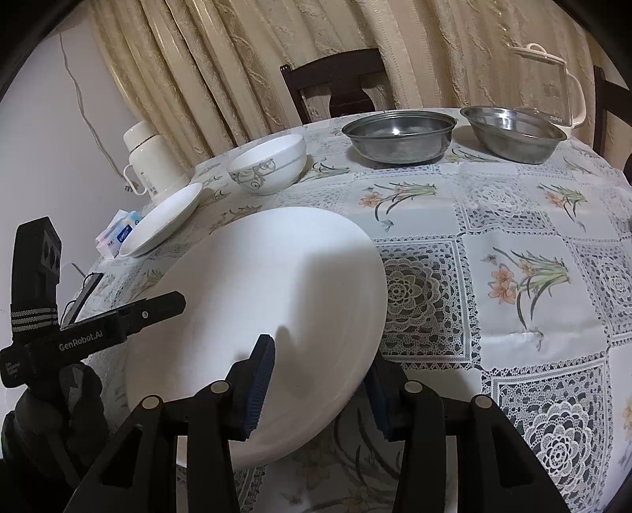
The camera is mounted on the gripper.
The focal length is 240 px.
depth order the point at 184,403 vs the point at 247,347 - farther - the point at 247,347
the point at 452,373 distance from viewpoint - 102 mm
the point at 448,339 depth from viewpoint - 115 mm
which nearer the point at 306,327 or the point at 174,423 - the point at 174,423
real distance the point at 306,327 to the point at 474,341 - 101 mm
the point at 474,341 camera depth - 108 mm
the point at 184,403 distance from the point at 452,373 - 122 mm
